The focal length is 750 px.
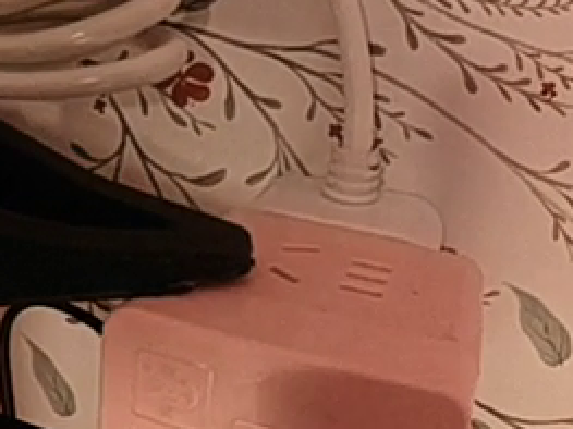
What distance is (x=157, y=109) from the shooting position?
0.200 m

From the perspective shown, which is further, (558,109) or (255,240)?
(558,109)

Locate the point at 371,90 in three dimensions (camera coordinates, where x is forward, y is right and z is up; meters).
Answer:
(0.182, 0.021, 0.031)

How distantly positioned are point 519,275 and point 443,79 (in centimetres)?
5.4

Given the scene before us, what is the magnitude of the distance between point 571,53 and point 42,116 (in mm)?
147

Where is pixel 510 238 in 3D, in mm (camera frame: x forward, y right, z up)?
(186, 58, -6)

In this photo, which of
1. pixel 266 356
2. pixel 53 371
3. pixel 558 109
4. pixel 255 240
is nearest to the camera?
pixel 266 356

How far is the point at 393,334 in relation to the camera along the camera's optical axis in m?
0.118

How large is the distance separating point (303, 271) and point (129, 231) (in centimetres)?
3.2

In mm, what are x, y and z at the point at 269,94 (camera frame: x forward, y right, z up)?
(191, -4, 31)

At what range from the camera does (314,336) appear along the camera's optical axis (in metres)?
0.115

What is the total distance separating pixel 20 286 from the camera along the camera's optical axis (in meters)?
0.112

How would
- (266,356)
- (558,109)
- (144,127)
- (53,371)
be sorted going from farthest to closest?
(53,371) → (144,127) → (558,109) → (266,356)

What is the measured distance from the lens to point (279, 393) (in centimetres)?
11.1

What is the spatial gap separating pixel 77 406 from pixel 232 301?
0.450 feet

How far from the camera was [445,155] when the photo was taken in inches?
7.26

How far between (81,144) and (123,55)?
0.102ft

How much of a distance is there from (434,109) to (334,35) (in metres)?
0.031

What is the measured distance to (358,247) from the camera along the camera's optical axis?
14.4 cm

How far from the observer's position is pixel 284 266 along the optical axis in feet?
0.443

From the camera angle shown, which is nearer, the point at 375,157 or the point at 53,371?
the point at 375,157

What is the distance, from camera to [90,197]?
135 millimetres

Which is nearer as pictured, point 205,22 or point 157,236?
point 157,236
